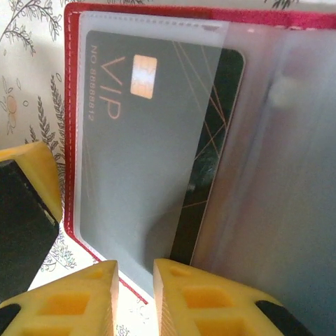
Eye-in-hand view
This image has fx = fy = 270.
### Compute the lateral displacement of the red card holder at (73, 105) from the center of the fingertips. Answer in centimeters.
2.7 cm to the left

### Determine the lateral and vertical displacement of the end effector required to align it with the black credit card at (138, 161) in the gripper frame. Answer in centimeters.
0.1 cm to the right, then 3.2 cm up

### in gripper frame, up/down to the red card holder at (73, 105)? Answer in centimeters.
4.6 cm up

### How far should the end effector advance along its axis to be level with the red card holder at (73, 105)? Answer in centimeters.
roughly 5.1 cm

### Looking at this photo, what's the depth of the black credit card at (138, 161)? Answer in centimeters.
roughly 9.8 cm

